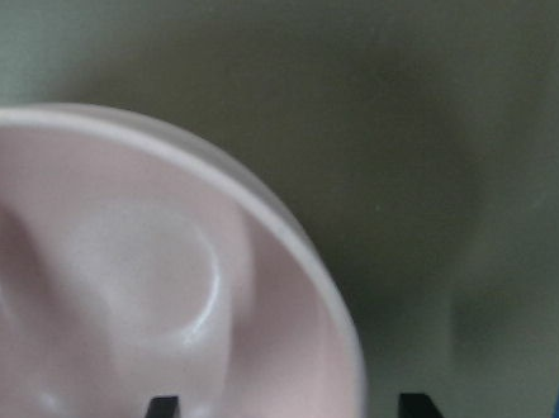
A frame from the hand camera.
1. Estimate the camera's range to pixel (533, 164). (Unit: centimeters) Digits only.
15.1
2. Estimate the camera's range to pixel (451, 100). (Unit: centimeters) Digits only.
14.5
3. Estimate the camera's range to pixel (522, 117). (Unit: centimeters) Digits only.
14.6
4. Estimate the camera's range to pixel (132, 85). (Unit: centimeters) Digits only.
14.5
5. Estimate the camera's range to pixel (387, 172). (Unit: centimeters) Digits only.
15.3
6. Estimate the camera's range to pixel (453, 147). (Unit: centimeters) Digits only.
15.0
